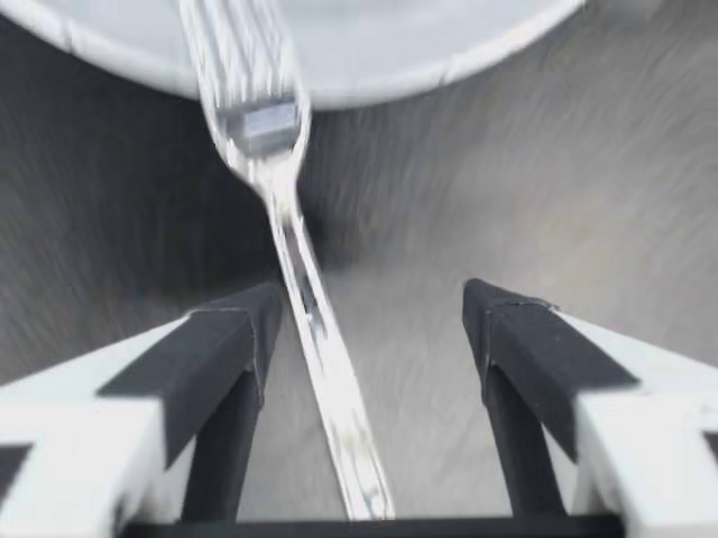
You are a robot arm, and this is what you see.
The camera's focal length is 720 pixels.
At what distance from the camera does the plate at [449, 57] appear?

Roughly 19.8 centimetres

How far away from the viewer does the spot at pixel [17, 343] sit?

Roughly 20.5 centimetres

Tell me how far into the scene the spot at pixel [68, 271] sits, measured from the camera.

Roughly 20.4 centimetres

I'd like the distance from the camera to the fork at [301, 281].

Roughly 21.6 centimetres

